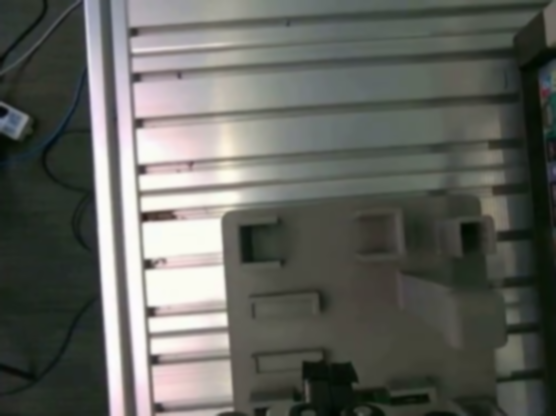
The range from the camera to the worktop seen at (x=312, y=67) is 377 mm.
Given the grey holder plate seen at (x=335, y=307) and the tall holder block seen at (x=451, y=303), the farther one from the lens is the grey holder plate.
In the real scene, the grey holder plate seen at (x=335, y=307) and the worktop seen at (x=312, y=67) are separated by 205 mm, point to point.
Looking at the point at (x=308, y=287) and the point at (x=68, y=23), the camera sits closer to the point at (x=308, y=287).
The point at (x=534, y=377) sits 353 mm from the camera.
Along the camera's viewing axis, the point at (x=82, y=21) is 1254 mm out.
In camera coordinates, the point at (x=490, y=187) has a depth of 364 mm.
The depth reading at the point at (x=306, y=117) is 371 mm.
